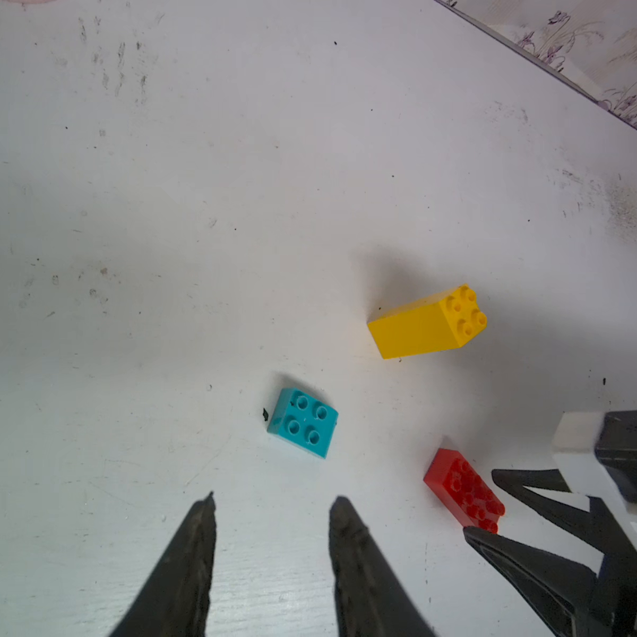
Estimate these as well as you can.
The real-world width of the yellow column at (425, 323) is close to 37 mm.
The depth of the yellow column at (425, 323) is 251 mm.
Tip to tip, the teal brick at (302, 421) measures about 46 mm.
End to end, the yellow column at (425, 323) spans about 81 mm.
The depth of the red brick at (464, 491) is 286 mm.
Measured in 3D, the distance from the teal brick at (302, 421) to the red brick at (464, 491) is 154 mm.
